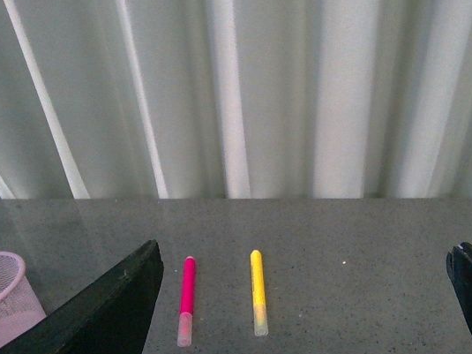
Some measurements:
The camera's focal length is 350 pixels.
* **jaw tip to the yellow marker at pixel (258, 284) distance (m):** 0.37
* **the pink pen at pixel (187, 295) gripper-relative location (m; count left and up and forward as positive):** 0.11, -0.28, 0.23
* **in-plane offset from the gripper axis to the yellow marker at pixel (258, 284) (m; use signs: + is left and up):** 0.03, -0.28
